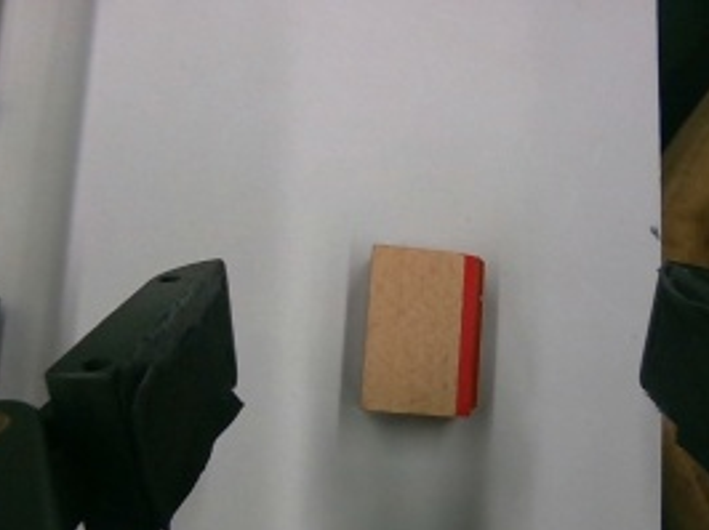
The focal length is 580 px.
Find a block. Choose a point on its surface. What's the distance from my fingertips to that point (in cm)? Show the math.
Where the fingertips would meet: pixel (451, 330), depth ≈ 11.2 cm
Block: pixel (425, 283), depth ≈ 12.3 cm
Ahead = object depth − fingertip depth = 12.3 − 11.2 = 1.1 cm
Right of the fingertips ≈ -0.5 cm
Down from the fingertips ≈ -1.0 cm
Total distance = √(ahead² + right² + down²) = √(1.1² + (-0.5)² + (-1.0)²) = 1.6 cm
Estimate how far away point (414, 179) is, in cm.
14.2
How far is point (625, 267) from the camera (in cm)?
14.4
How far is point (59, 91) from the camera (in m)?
0.137
